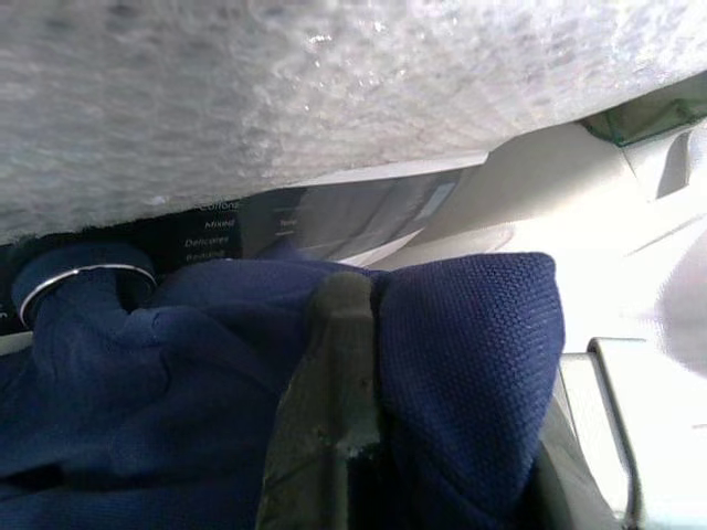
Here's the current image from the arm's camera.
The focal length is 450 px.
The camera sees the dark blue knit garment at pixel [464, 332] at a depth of 0.06 metres.
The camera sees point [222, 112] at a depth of 0.09 metres.
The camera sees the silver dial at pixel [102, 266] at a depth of 0.15 metres.
